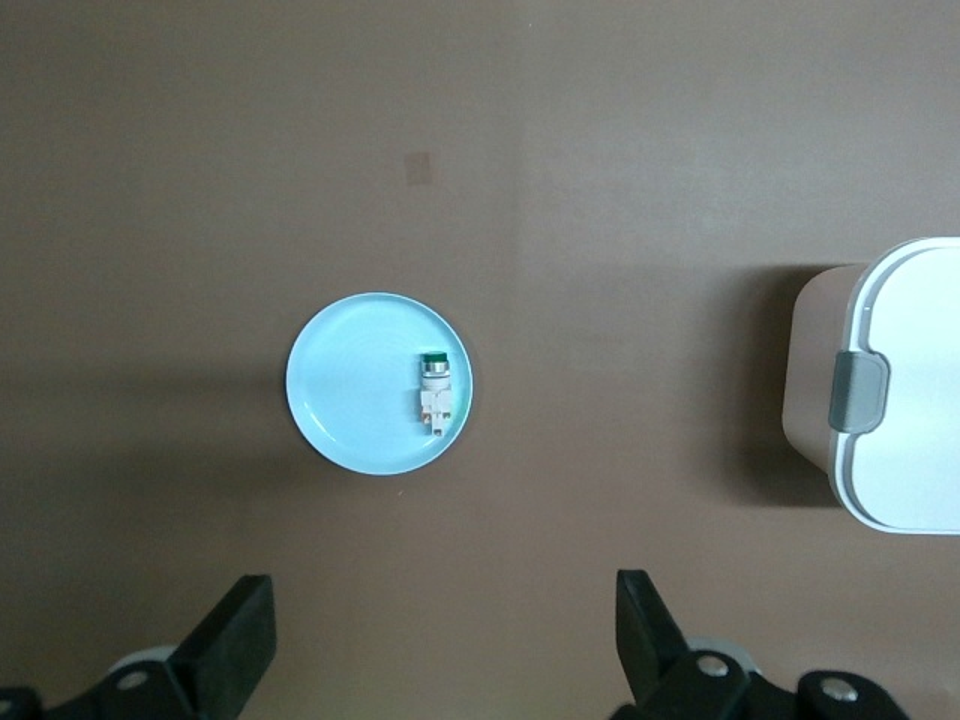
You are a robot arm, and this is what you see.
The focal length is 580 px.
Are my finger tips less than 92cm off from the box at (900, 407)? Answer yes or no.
yes
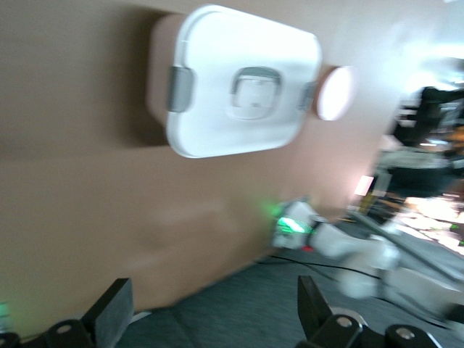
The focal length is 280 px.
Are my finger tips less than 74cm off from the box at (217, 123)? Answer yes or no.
yes
